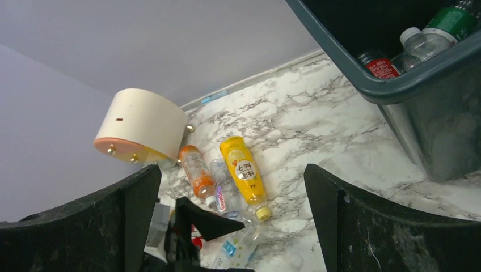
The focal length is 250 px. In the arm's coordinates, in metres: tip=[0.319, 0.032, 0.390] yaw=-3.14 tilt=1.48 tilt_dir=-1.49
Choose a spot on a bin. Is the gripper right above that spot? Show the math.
Bin: pixel (426, 100)
Where the gripper would land: (376, 245)
Gap right in the picture: about 0.113 m
Gap up in the picture: about 0.052 m
Picture right, in the arm's axes = (cos(yaw), sin(yaw)) = (cos(-3.14), sin(-3.14)) = (-1.000, -0.002)
Picture up, in the arm's axes = (-sin(yaw), cos(yaw)) = (0.002, -1.000)
Move = gap right * picture right + gap up * picture up = 0.113 * (-1.000, -0.002) + 0.052 * (0.002, -1.000) = (-0.113, -0.052) m
Goal = tip + move = (0.319, 0.032) + (-0.113, -0.052) = (0.206, -0.020) m
Distance to move = sqrt((-0.113)^2 + (-0.052)^2) = 0.124 m
Lined up (within 0.02 m)? 0.124 >= 0.02, so no
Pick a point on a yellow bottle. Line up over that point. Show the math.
Yellow bottle: pixel (236, 154)
Where the gripper would land: (376, 245)
Gap right in the picture: about -0.240 m
Gap up in the picture: about 0.222 m
Picture right, in the arm's axes = (cos(yaw), sin(yaw)) = (cos(-3.14), sin(-3.14)) = (-1.000, -0.002)
Picture up, in the arm's axes = (-sin(yaw), cos(yaw)) = (0.002, -1.000)
Move = gap right * picture right + gap up * picture up = -0.240 * (-1.000, -0.002) + 0.222 * (0.002, -1.000) = (0.240, -0.222) m
Goal = tip + move = (0.319, 0.032) + (0.240, -0.222) = (0.559, -0.190) m
Distance to move = sqrt(0.240^2 + (-0.222)^2) = 0.327 m
Lined up to begin with (within 0.02 m)? 0.327 >= 0.02, so no
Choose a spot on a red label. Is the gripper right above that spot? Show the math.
Red label: pixel (379, 66)
Where the gripper would land: (376, 245)
Gap right in the picture: about 0.102 m
Gap up in the picture: about 0.246 m
Picture right, in the arm's axes = (cos(yaw), sin(yaw)) = (cos(-3.14), sin(-3.14)) = (-1.000, -0.002)
Picture up, in the arm's axes = (-sin(yaw), cos(yaw)) = (0.002, -1.000)
Move = gap right * picture right + gap up * picture up = 0.102 * (-1.000, -0.002) + 0.246 * (0.002, -1.000) = (-0.102, -0.246) m
Goal = tip + move = (0.319, 0.032) + (-0.102, -0.246) = (0.217, -0.214) m
Distance to move = sqrt((-0.102)^2 + (-0.246)^2) = 0.266 m
Lined up (within 0.02 m)? 0.266 >= 0.02, so no
